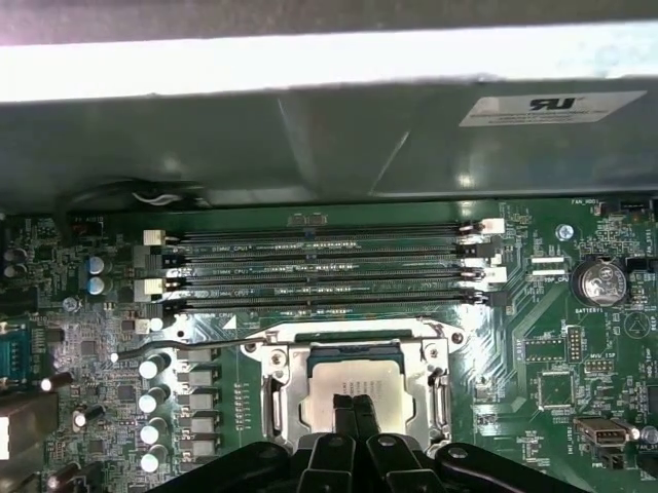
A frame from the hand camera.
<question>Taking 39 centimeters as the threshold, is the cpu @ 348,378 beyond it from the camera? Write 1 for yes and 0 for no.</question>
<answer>0</answer>
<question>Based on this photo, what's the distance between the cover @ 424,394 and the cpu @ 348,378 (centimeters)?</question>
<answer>3.4 centimeters.</answer>
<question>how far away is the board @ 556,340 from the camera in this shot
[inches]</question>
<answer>7.3 inches.</answer>
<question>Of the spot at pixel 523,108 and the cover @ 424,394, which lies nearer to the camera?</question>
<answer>The spot at pixel 523,108.</answer>
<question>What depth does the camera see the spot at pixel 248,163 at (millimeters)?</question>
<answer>124 millimeters.</answer>
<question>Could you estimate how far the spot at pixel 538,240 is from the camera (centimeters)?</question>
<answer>18.7 centimeters.</answer>
